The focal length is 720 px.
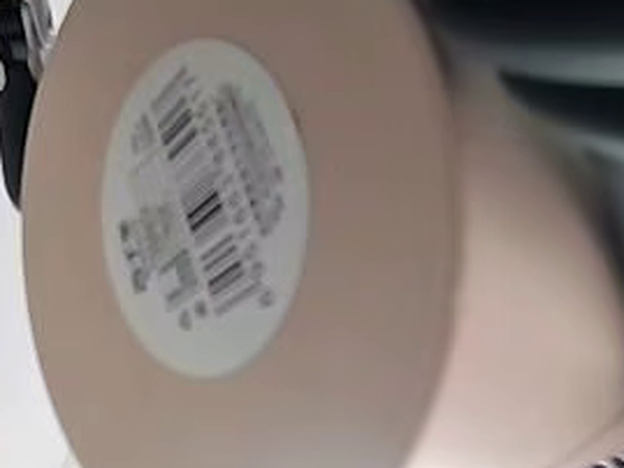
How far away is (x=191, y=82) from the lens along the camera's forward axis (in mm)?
87

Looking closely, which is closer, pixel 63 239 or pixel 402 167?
pixel 402 167

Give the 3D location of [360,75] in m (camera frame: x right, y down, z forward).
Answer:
(0.005, -0.016, 0.072)

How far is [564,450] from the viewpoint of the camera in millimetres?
86

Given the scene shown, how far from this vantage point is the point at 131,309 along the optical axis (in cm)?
9.5

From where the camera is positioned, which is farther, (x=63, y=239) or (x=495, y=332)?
(x=63, y=239)

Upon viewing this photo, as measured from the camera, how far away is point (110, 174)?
98 millimetres

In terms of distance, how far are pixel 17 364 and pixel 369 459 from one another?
692 millimetres

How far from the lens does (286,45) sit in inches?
3.06

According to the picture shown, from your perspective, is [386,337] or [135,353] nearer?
[386,337]

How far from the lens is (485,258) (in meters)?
0.068

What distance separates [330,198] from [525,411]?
0.097 ft

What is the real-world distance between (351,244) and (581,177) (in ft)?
0.077

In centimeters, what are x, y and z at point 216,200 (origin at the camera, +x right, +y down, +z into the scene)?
(-1.1, -0.4, 8.5)

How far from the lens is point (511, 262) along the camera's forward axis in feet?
0.230

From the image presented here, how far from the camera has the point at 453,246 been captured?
0.218ft

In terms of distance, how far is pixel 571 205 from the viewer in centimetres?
7.4

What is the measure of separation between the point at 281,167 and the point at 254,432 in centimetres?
2.9

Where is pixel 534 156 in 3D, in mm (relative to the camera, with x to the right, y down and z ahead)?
(21, -7, 71)

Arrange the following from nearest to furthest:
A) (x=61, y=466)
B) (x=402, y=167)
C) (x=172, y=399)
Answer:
(x=402, y=167) → (x=172, y=399) → (x=61, y=466)

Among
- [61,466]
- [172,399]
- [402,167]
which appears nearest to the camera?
[402,167]

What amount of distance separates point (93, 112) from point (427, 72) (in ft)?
0.174
